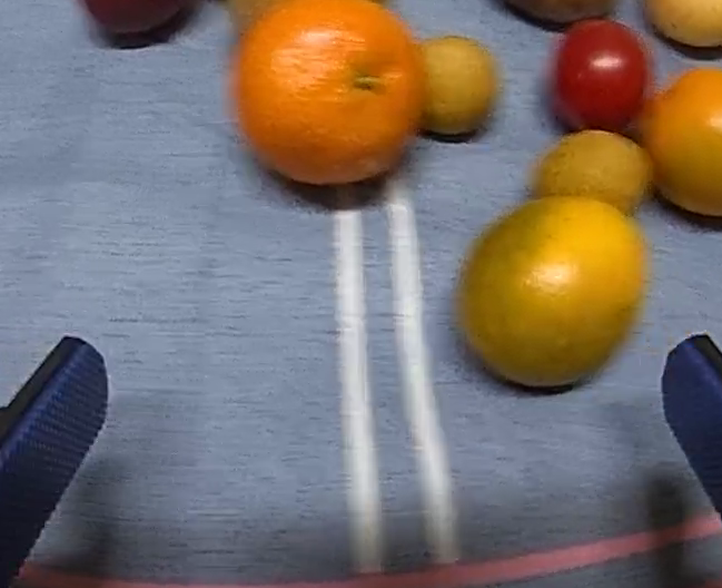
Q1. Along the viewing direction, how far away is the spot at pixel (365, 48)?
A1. It's about 143 millimetres away.

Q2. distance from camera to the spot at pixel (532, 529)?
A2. 126 millimetres or so.

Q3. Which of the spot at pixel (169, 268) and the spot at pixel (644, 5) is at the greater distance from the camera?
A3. The spot at pixel (644, 5) is the more distant one.

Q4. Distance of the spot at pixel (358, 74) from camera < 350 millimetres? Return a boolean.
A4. true

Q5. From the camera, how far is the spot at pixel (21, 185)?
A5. Roughly 167 millimetres from the viewpoint.

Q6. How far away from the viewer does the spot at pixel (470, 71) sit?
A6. Around 165 millimetres.

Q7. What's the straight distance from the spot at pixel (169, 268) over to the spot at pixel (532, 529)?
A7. I'd say 99 millimetres.

